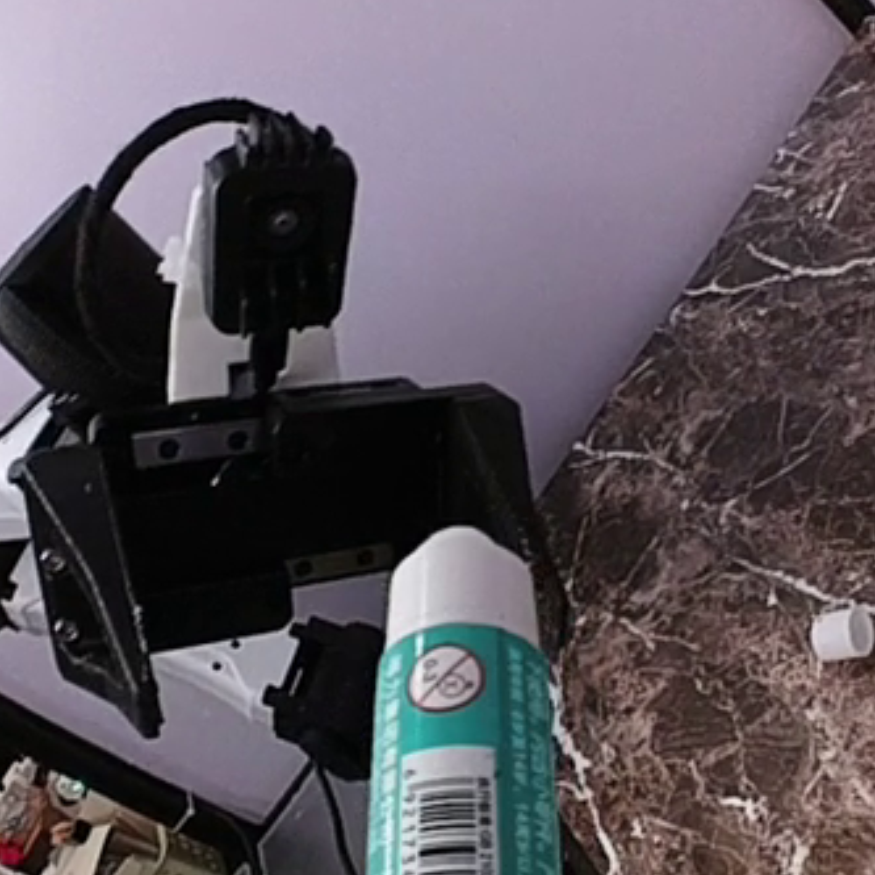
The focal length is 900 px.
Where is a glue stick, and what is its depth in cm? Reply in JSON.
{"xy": [482, 823], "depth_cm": 9.3}
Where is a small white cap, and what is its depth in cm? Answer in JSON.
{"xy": [844, 634], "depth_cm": 38.3}
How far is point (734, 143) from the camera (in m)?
0.776
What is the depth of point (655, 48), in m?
0.733
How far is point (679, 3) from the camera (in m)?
0.729
